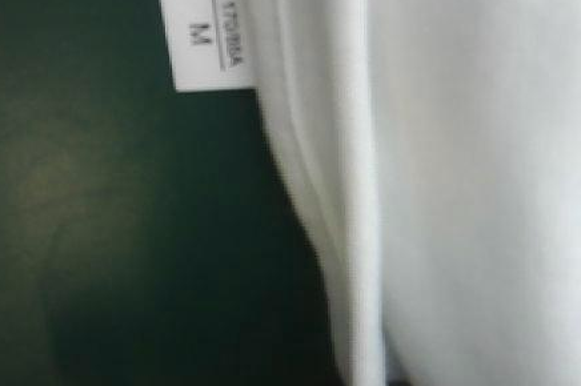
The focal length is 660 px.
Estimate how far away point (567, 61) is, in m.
0.10
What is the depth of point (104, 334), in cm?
11.4
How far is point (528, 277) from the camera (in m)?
0.11
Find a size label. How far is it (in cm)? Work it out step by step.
Position in the image: (203, 11)
Edges: (167, 42), (245, 31)
Size in pixels = √((245 − 167)² + (42 − 31)²) = 79 px
Physical size ≈ 1.2 cm
Depth = focal length × physical size ÷ size in pixels = 660 × 1.2 ÷ 79 = 10.0 cm
